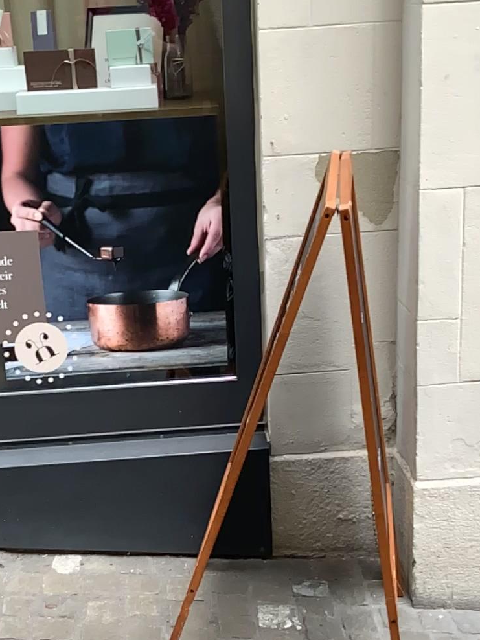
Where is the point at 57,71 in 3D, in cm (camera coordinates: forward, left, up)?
(283, 50, 68)

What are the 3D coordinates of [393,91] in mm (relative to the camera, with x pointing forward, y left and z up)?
(2512, -367, 547)

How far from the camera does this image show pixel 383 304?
2.50 meters

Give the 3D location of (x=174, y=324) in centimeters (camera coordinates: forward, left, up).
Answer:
(271, 17, -1)

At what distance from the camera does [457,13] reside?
231 centimetres

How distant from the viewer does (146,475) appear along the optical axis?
2.77m

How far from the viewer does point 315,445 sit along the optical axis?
9.05 feet

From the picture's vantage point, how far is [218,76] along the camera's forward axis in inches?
100

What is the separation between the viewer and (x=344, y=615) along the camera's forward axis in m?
2.61

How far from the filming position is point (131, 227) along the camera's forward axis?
2.63 metres

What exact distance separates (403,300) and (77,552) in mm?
1110

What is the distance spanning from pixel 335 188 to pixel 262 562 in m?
1.22

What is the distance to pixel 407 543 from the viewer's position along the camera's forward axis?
2629 mm

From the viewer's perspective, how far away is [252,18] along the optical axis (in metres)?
2.45
